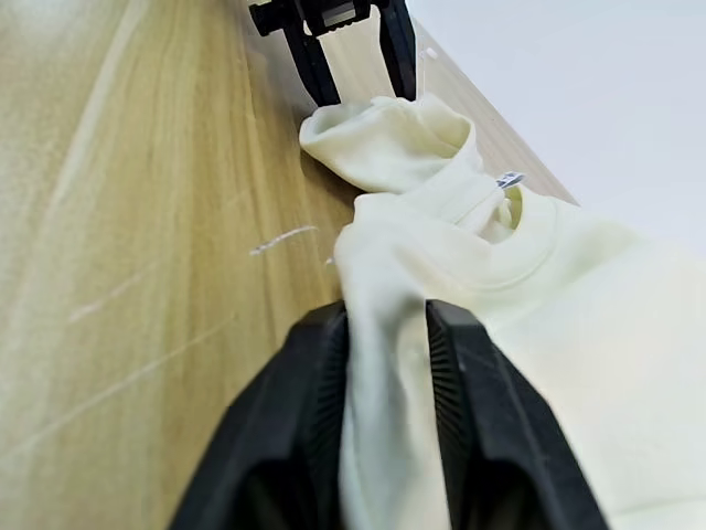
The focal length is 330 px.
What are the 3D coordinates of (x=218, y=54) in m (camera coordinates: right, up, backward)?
(-0.083, 0.133, -0.193)

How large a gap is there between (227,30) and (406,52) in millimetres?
116

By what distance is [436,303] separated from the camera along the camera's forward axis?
83mm

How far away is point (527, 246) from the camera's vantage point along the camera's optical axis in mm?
169

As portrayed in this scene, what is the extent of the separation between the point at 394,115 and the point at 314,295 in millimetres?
119

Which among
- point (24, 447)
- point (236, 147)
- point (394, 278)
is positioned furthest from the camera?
point (236, 147)

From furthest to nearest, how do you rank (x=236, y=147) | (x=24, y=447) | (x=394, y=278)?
1. (x=236, y=147)
2. (x=394, y=278)
3. (x=24, y=447)

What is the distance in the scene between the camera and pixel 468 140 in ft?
0.602

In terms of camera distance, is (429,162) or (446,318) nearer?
(446,318)

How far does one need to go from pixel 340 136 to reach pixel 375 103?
2.9 cm

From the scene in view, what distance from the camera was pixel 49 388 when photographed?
0.243 feet

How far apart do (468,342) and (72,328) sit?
0.306 feet

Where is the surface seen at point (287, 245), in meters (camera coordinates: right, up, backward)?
(-0.030, 0.015, -0.132)

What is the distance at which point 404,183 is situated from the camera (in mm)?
175

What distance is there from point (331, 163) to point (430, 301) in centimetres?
12.3

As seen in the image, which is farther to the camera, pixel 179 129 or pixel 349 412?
pixel 179 129

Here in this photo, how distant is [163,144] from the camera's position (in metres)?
0.129

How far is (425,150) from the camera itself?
7.43 inches

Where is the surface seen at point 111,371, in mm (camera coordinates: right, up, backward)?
(-61, -21, -81)

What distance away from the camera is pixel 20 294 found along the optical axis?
7.9 cm

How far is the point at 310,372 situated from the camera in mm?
64
